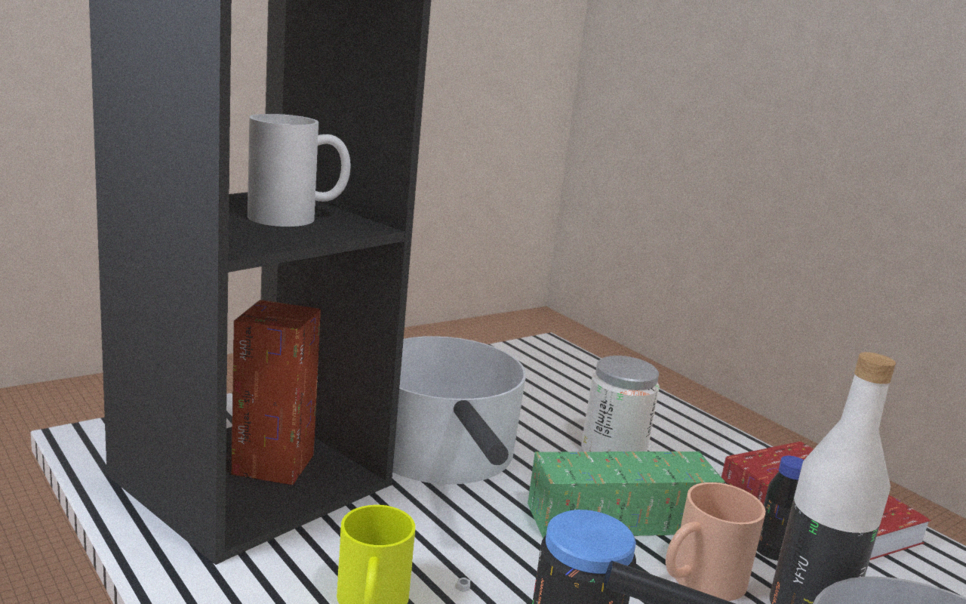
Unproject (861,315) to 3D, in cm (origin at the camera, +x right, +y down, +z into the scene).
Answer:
(138.7, 5.1, 322.5)

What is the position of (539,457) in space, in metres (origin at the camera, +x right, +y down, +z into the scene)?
(0.065, 0.179, 1.013)

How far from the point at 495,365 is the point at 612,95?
10.309ft

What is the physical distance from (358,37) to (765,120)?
284.1cm

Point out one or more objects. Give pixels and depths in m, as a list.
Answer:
- bottle (779, 506): 0.973 m
- box (618, 486): 0.979 m

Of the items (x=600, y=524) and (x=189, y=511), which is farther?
(x=189, y=511)

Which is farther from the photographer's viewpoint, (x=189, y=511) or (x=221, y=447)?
(x=189, y=511)

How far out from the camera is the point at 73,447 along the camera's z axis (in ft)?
3.480

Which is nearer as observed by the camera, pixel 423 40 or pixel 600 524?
pixel 600 524

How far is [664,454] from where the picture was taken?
1053mm

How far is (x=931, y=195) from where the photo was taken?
2.972 meters

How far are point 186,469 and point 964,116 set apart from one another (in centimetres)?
282.1

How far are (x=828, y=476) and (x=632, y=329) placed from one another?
3417 millimetres

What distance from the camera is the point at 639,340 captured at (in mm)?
4140

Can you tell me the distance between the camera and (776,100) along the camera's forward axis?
11.189 feet

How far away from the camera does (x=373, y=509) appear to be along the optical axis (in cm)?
86.5

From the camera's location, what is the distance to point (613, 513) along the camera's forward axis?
0.990m

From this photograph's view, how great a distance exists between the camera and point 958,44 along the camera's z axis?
9.344ft
